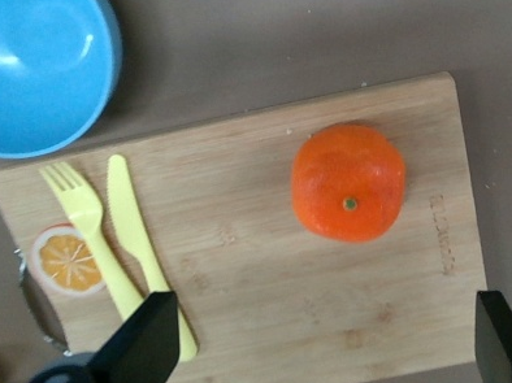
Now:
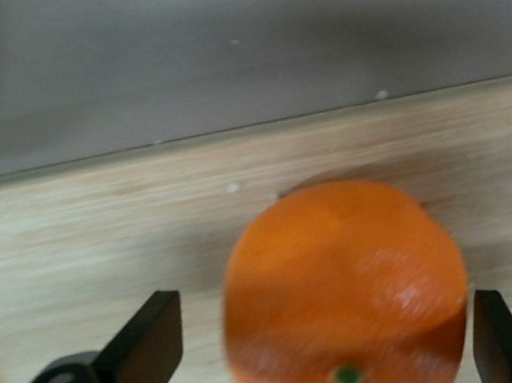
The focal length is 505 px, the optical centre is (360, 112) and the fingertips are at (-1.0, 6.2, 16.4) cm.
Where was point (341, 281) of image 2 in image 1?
[346, 163]
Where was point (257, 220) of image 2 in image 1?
[303, 144]
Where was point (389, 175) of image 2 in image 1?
[368, 124]
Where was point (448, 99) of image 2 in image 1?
[396, 86]
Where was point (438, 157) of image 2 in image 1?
[392, 115]
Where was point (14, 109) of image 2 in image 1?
[171, 93]
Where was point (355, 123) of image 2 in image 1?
[350, 98]
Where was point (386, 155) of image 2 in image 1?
[366, 114]
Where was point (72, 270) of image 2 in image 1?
[202, 178]
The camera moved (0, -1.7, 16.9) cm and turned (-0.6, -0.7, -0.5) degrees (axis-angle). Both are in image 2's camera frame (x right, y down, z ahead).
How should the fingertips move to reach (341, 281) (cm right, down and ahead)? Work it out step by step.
In image 1: (346, 163)
Lens distortion: small
Without the rotation = (346, 163) rotated by (0.6, 0.7, 0.5) degrees = (352, 158)
Shift in y = 158 - 281 = -123 px
Pixels from centre = 158 - 112 = 46 px
Depth = (focal length · move down - pixels from centre · move ahead) / shift = (505 · (-1.7) - 46 · 16.9) / (-123) = (-858.5 - 777.4) / (-123) = -1635.9 / (-123) = 13.3 cm
Right of the camera = (x - centre x) · depth / focal length = (341 - 360) · 13.3 / 505 = -0.5 cm
Down from the camera = (y - centre y) · depth / focal length = (281 - 112) · 13.3 / 505 = 4.5 cm
Offset = (right, down, depth) - fingertips = (-0.5, 4.5, 13.3) - (-1.0, 6.2, 16.4) = (0.5, -1.7, -3.1) cm
Between the fingers? no
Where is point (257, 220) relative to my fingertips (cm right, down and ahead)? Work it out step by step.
In image 1: (303, 144)
Lens distortion: small
Without the rotation = (303, 144) rotated by (0.6, 0.7, 0.5) degrees = (309, 138)
Shift in y = 138 - 220 = -82 px
Pixels from centre = 138 - 112 = 26 px
Depth = (focal length · move down - pixels from centre · move ahead) / shift = (505 · (-1.7) - 26 · 16.9) / (-82) = (-858.5 - 439.4) / (-82) = -1297.9 / (-82) = 15.8 cm
Right of the camera = (x - centre x) · depth / focal length = (257 - 360) · 15.8 / 505 = -3.2 cm
Down from the camera = (y - centre y) · depth / focal length = (220 - 112) · 15.8 / 505 = 3.4 cm
Offset = (right, down, depth) - fingertips = (-3.2, 3.4, 15.8) - (-1.0, 6.2, 16.4) = (-2.2, -2.8, -0.6) cm
Between the fingers? no
